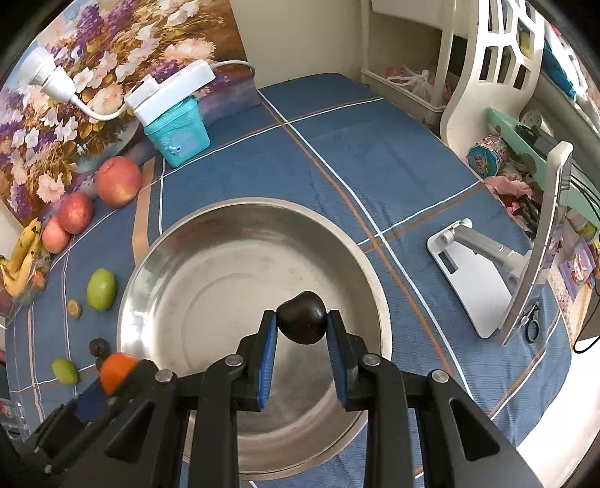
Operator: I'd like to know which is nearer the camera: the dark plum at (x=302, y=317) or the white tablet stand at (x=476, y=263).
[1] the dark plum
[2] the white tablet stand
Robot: [1]
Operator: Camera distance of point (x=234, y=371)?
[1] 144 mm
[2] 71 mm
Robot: [2]
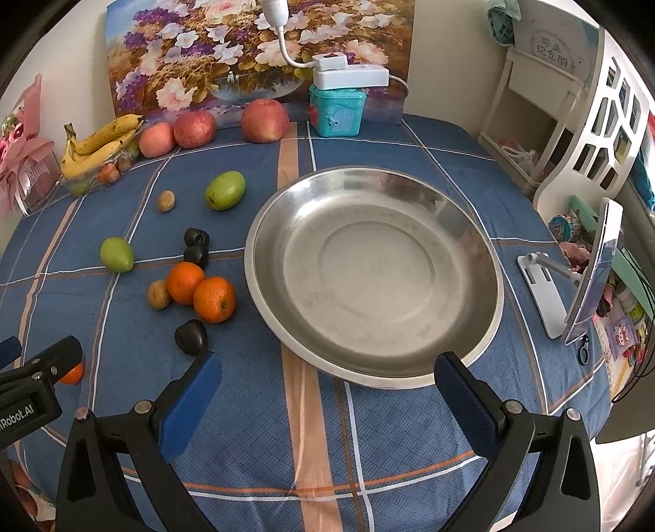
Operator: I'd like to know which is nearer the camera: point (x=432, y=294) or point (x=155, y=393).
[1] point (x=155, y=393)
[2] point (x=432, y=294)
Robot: [1]
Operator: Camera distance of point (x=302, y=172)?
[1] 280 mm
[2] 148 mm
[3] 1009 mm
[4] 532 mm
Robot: [1]
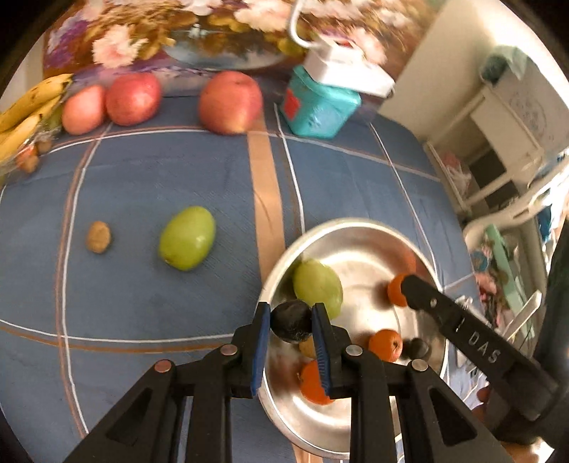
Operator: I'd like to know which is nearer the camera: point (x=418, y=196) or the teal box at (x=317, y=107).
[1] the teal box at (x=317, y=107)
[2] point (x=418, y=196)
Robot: [1]
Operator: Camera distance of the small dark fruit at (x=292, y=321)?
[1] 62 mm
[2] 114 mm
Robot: [2]
